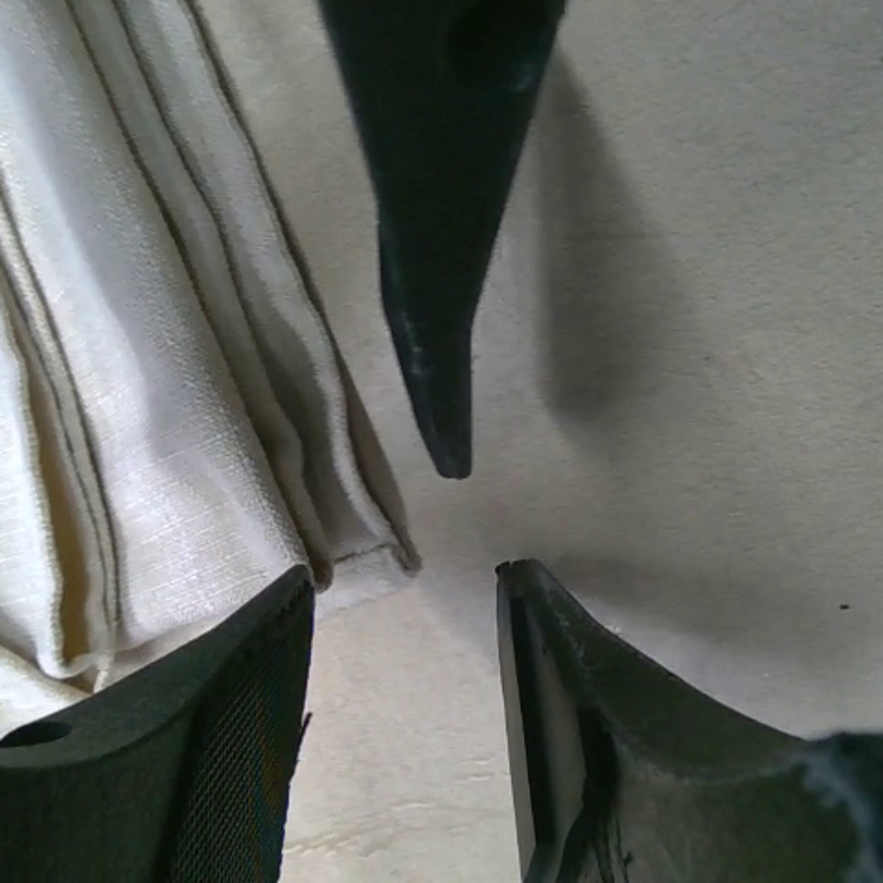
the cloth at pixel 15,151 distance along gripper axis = 81 mm.
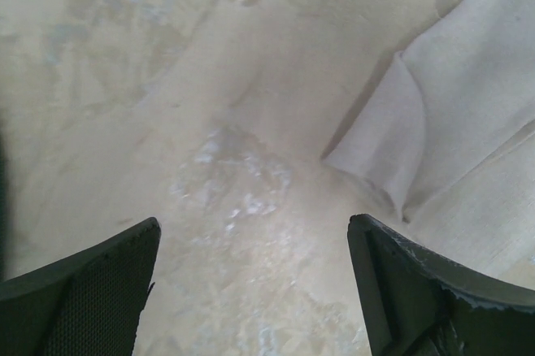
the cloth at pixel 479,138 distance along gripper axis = 96 mm.
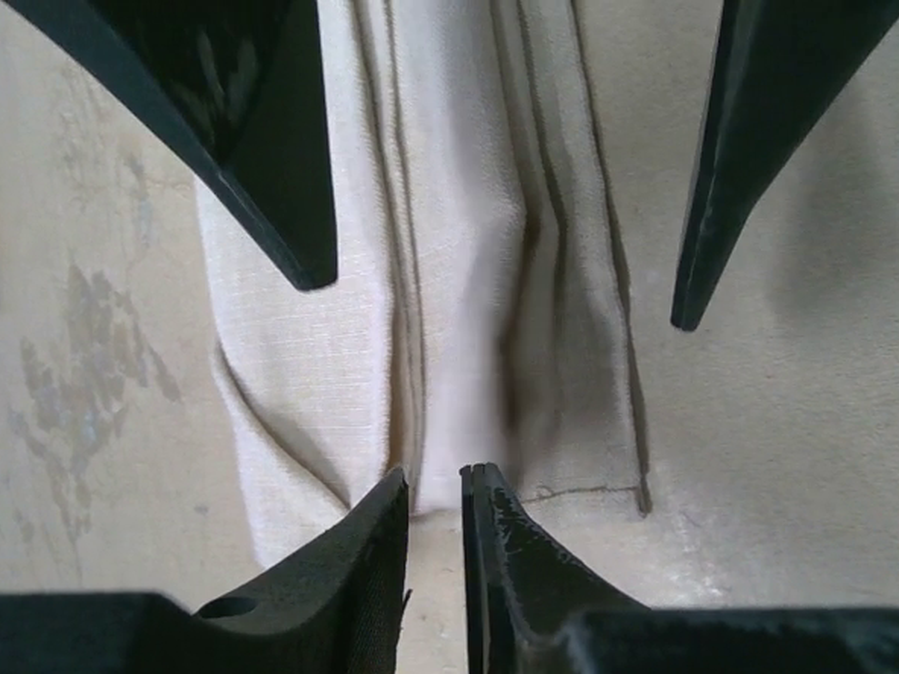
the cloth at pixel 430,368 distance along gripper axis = 57 mm.
